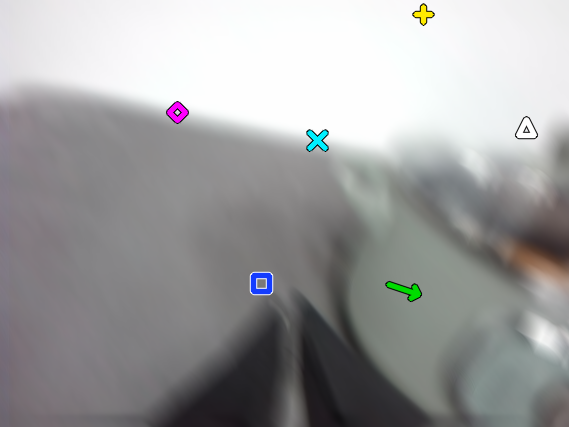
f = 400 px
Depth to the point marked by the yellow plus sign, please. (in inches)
26.2 inches
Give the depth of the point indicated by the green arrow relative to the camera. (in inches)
10.0 inches
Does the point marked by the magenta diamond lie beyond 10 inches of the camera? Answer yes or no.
yes
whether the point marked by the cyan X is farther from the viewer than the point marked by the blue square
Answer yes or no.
yes
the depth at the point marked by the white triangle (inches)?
30.7 inches
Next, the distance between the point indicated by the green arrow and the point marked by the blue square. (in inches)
6.4 inches
